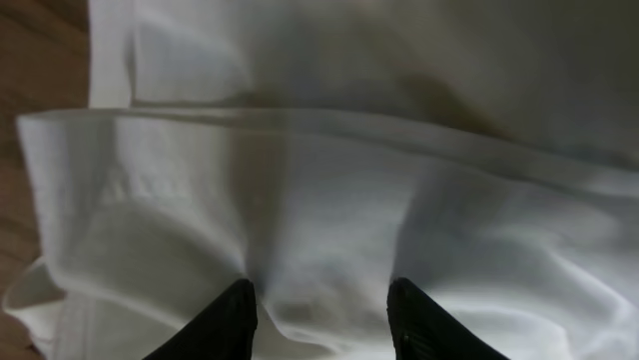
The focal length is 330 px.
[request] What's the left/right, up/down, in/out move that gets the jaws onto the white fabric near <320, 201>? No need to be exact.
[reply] 0 inches to the right, 1 inch up, 0 inches forward
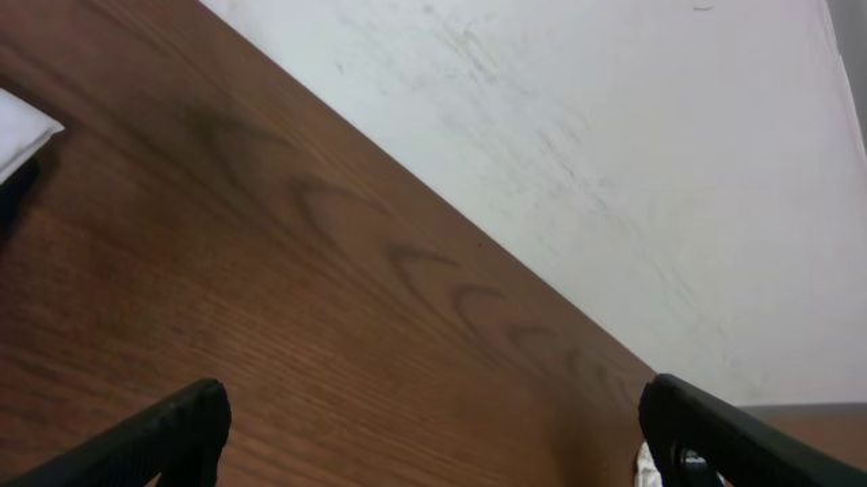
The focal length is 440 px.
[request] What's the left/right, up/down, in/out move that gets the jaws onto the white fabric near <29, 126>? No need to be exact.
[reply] 7 inches to the left, 1 inch up, 5 inches forward
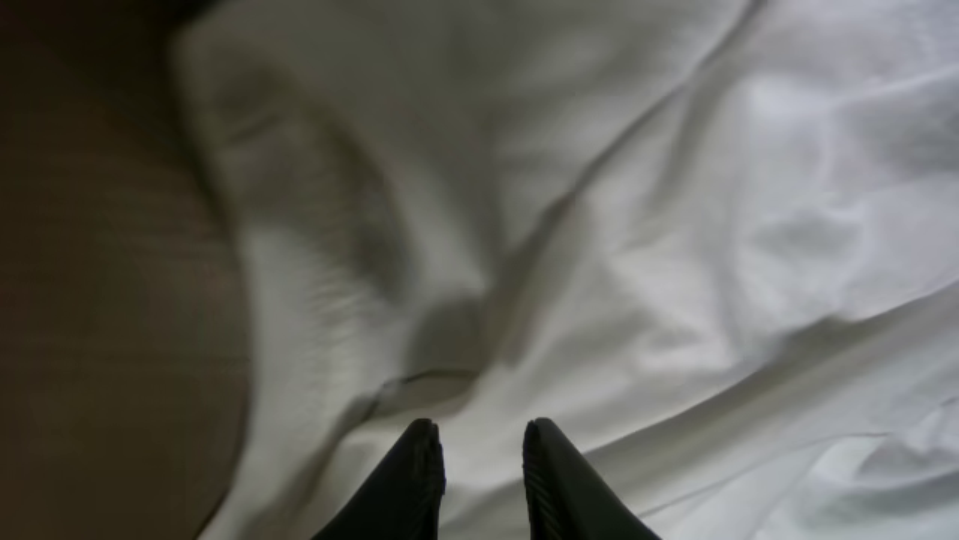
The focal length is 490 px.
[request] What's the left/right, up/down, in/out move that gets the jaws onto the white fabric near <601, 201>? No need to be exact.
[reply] 1 inch to the right, 1 inch up, 2 inches forward
